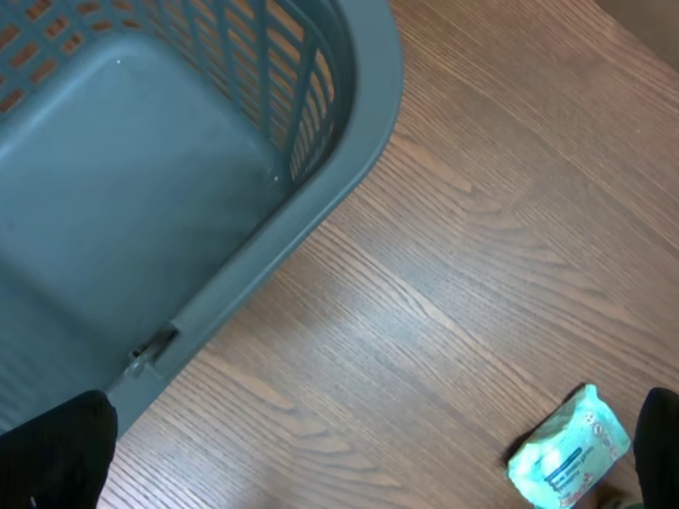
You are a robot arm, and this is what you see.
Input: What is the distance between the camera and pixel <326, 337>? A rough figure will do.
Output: 0.45 m
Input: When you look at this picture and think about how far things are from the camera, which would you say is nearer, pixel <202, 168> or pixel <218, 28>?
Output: Pixel <218, 28>
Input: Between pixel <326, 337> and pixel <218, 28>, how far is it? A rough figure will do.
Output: 0.28 m
